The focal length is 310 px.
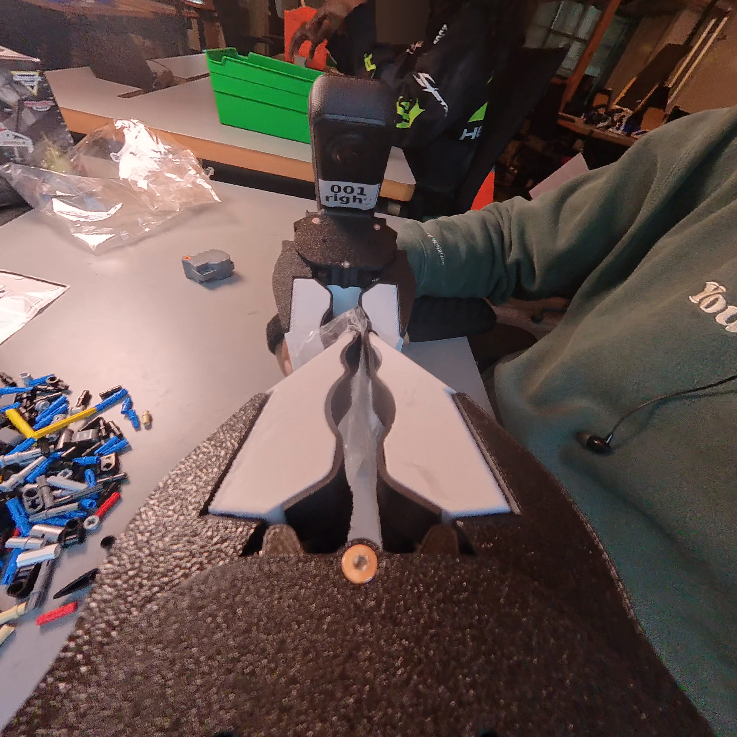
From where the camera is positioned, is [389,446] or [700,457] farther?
[700,457]

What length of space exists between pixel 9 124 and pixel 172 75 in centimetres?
69.1

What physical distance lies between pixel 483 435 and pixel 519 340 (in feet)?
1.67

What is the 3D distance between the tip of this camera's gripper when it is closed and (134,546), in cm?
11.5

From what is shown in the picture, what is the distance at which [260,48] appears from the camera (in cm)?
293.5

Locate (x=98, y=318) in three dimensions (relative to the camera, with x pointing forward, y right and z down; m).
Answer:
(0.307, -0.268, -0.050)

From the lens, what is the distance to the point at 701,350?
20.0 centimetres

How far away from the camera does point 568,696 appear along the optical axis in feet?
0.13

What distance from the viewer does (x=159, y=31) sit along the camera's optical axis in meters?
0.76

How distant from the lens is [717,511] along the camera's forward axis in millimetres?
175

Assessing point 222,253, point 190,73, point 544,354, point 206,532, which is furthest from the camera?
point 190,73

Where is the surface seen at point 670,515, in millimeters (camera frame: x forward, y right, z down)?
(190, 186, 91)

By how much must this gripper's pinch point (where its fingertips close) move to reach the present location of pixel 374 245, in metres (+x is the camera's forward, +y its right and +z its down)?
(0.067, 0.004, -0.073)

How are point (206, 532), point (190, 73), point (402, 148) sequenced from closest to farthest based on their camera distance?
point (206, 532)
point (402, 148)
point (190, 73)

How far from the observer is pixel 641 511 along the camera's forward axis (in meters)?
0.20

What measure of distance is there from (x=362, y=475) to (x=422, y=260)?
242 millimetres

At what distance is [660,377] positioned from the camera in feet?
0.71

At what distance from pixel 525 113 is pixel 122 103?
0.96m

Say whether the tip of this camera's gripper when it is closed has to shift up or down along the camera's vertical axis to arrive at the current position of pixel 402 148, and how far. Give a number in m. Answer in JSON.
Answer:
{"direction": "up", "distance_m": 0.584}

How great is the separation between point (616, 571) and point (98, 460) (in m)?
0.36

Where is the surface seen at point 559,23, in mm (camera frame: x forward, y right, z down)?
(4660, 2884, -5198)

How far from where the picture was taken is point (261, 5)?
11.005 feet

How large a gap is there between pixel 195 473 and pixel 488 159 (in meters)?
1.17

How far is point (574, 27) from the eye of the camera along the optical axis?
15.211 feet

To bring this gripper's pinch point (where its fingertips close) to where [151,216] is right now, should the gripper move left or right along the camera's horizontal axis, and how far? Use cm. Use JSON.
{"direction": "left", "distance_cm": 29.7}

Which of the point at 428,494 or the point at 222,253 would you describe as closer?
the point at 428,494

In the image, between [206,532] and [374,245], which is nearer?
[206,532]
